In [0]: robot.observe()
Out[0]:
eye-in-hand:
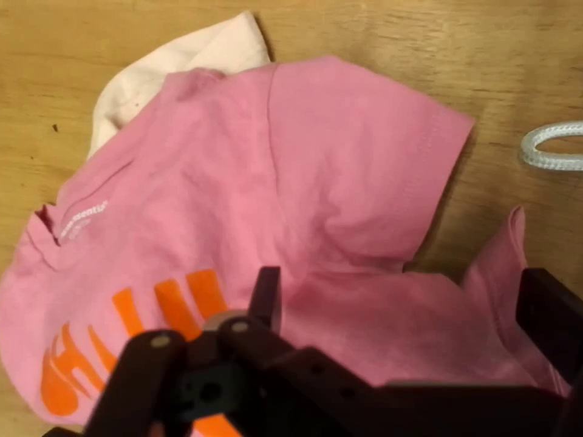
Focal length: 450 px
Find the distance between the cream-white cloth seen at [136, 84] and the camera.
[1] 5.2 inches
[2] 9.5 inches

[2]

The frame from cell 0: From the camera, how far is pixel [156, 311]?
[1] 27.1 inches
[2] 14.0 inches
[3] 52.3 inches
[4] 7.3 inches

[4]

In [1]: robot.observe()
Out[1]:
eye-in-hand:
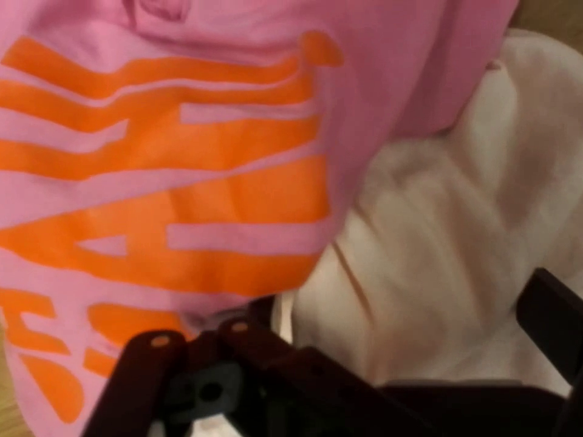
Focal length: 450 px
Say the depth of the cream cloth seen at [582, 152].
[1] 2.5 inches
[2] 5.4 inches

[2]

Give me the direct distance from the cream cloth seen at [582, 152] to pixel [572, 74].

1.0 inches

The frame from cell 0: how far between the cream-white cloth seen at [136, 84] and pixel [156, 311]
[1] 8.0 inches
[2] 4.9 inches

[2]

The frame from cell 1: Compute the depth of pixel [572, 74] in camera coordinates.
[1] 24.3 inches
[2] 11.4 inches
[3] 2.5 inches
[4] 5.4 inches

[4]

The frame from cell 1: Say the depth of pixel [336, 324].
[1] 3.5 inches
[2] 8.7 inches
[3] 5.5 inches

[3]

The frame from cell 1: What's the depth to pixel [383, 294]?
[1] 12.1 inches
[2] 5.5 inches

[2]

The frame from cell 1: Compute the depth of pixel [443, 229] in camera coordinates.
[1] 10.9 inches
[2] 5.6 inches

[2]

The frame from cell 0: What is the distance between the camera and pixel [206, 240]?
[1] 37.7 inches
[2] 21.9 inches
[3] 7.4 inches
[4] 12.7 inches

[3]

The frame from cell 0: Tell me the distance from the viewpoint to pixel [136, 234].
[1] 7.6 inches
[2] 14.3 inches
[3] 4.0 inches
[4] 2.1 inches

[1]

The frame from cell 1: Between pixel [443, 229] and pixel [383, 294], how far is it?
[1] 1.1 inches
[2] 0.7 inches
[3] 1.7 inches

[1]

